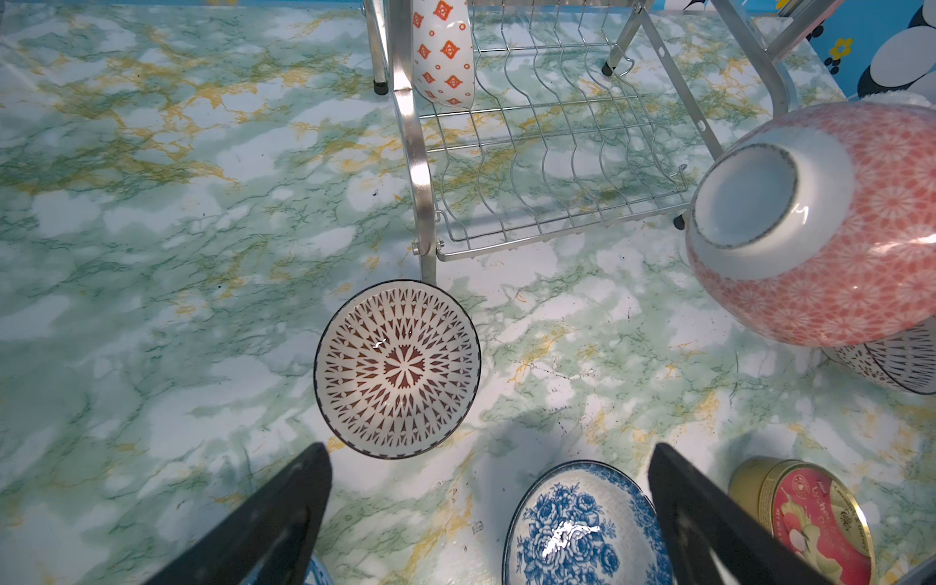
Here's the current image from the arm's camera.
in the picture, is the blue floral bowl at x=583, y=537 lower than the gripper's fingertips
Yes.
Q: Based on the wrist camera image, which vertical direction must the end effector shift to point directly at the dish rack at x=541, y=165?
Up.
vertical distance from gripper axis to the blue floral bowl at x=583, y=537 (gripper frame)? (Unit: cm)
20.5 cm down.
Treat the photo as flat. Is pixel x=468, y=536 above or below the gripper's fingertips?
Below.
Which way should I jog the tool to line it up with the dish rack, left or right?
Right.
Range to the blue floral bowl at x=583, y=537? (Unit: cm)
26.1 cm.
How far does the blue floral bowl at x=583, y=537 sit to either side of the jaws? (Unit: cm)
8.0 cm to the right.
